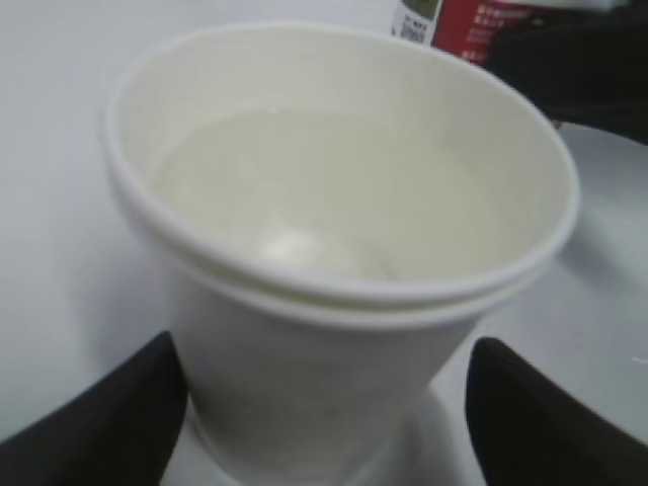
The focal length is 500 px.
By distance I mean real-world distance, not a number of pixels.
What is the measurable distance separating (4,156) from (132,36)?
0.13m

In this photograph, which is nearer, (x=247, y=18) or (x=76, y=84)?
(x=76, y=84)

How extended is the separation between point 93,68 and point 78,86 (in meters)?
0.02

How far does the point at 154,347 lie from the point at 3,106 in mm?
166

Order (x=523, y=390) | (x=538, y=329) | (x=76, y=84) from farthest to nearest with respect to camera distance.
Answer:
(x=76, y=84)
(x=538, y=329)
(x=523, y=390)

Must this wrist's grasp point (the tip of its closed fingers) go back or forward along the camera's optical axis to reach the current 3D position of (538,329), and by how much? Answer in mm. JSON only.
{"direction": "forward", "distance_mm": 38}

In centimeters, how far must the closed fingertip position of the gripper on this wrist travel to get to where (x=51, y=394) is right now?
6.9

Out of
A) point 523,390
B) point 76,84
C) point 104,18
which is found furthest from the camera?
point 104,18

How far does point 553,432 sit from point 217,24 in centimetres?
30.4

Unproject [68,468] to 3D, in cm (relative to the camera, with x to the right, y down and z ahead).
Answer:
(-3.4, 3.2, 6.7)

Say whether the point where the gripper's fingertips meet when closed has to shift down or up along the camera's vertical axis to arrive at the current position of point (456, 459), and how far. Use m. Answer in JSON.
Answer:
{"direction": "down", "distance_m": 0.025}

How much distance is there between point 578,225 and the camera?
20.5 cm

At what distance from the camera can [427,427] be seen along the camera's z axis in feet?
0.42

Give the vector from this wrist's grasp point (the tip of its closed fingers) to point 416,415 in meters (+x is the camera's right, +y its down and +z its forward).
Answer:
(0.022, 0.017, 0.010)

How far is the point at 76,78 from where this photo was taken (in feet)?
0.79

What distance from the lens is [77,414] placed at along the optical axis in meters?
0.08

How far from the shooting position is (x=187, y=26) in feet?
1.01

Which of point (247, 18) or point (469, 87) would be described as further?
point (247, 18)

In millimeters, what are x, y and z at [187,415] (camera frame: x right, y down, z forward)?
(-33, 46, 122)

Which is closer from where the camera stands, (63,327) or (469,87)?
(469,87)

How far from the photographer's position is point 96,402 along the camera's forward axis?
0.09m

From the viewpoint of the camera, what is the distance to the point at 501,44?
0.541 ft

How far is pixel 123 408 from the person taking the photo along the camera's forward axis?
3.33 inches

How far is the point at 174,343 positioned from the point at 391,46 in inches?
3.14

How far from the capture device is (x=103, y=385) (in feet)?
0.30

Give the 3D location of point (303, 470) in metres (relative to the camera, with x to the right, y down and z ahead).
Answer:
(-0.004, 0.052, 0.107)

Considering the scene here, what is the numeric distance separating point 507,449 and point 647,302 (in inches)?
4.34
